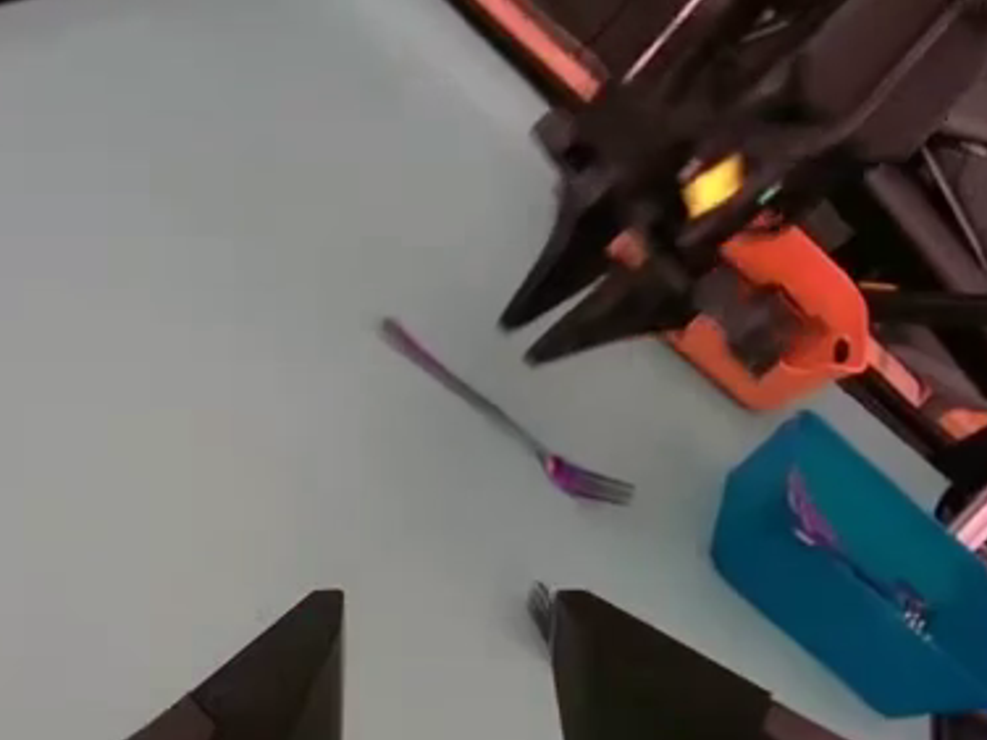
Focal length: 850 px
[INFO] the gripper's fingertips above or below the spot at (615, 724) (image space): above
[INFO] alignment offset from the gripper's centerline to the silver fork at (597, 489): 12.8 centimeters to the right and 12.9 centimeters down
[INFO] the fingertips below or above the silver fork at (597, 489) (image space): below
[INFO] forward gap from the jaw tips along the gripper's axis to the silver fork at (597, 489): 38.7 centimeters
